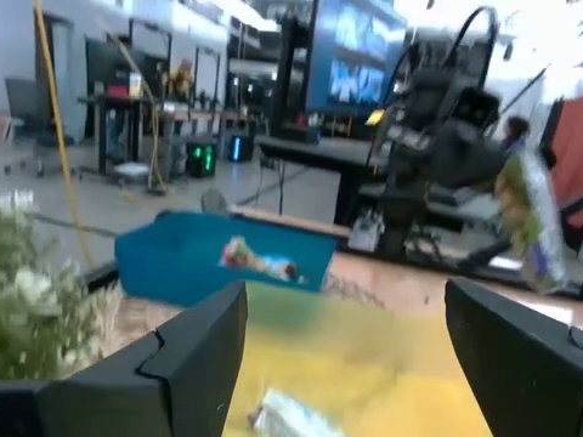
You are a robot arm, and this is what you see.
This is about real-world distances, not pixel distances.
Operator: How distant is pixel (34,129) from pixel (12,113)?
Robot: About 0.266 metres.
Operator: Camera distance of pixel (34,129)?
Robot: Estimated at 4.798 metres.
Operator: If you stretched a string from pixel (341,373) straight to pixel (391,281), how long would it be?
Robot: 0.300 metres or so.
Operator: Seen from the camera, which is farther off, pixel (391,281) or pixel (12,113)?
Robot: That's pixel (12,113).
Operator: Need depth of pixel (244,163) from the camera.
Robot: Roughly 6.051 metres.
